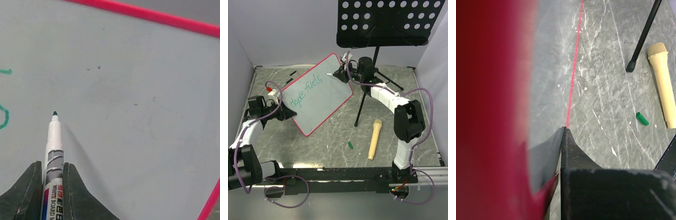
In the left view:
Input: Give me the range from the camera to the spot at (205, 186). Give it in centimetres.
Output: Roughly 22.5 centimetres
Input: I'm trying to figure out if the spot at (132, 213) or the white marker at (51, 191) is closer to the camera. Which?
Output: The white marker at (51, 191)
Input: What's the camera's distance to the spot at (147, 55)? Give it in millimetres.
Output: Roughly 199 millimetres
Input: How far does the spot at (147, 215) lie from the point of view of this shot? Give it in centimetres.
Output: Roughly 23.4 centimetres
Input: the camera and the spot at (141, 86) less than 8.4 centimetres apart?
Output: No
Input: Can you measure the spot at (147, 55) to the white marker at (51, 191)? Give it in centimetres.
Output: Roughly 11.0 centimetres
